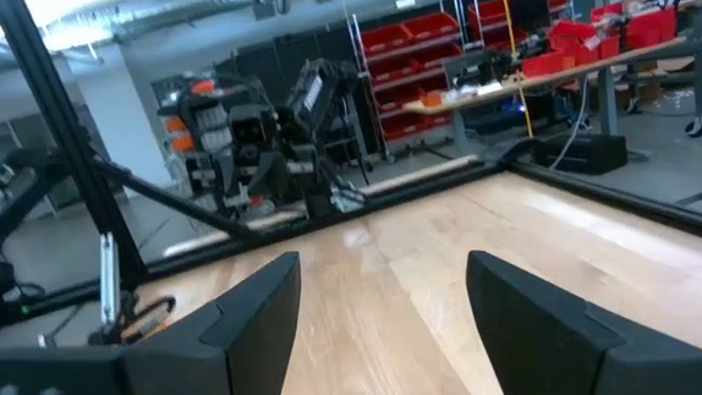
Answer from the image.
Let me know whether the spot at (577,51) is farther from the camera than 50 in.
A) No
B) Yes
B
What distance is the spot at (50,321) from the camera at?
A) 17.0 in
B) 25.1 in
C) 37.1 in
B
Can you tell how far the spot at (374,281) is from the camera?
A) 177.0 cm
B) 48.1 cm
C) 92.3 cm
B
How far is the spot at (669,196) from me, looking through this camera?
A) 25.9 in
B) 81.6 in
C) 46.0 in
B
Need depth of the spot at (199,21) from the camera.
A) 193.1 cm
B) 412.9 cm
B
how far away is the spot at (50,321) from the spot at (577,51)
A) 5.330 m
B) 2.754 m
B
